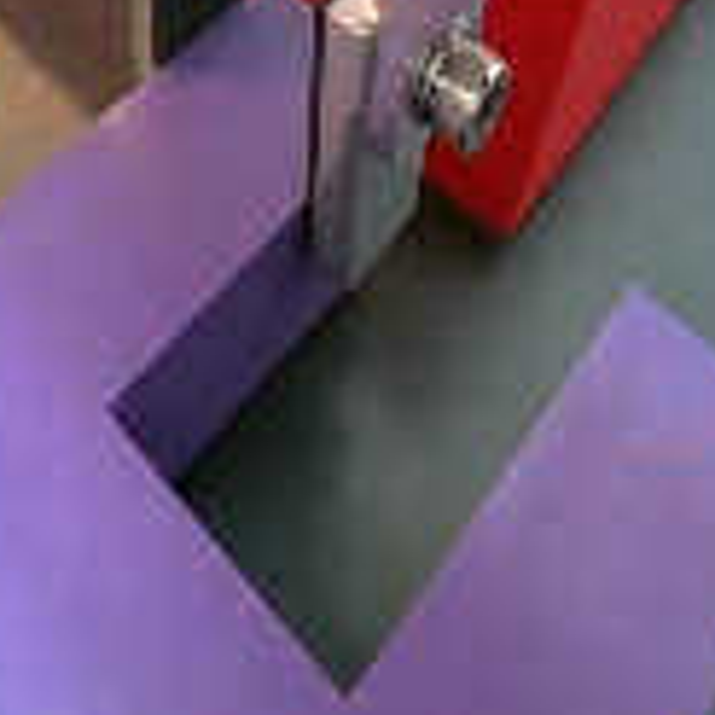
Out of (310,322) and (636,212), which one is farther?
(636,212)

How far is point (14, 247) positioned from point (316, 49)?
0.051 m

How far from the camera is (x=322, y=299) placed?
165mm

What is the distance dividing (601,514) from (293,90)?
7.3cm

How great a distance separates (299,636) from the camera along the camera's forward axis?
14.4 centimetres

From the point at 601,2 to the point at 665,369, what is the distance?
1.78 inches

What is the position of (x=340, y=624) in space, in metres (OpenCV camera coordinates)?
(-0.003, 0.032, 0.146)

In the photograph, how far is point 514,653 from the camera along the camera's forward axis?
11.9 cm

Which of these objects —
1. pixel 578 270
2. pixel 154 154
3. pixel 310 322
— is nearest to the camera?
pixel 154 154

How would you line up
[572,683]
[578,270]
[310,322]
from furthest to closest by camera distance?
[578,270]
[310,322]
[572,683]

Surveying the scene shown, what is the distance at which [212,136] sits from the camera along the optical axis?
151mm

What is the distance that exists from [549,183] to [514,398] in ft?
0.127

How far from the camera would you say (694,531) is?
13.2 centimetres

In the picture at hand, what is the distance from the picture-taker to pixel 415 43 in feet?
0.406

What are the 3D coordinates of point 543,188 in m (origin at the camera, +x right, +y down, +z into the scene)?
(0.036, -0.025, 0.185)

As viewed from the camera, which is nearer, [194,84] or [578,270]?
[194,84]

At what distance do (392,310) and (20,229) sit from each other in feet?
0.234

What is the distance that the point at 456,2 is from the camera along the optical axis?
12.1 cm

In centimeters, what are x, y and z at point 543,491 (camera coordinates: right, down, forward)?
(2.5, 1.4, 13.1)

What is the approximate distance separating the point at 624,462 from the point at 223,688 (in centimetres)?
6.2

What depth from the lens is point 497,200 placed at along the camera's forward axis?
0.578ft

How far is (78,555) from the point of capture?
114 millimetres
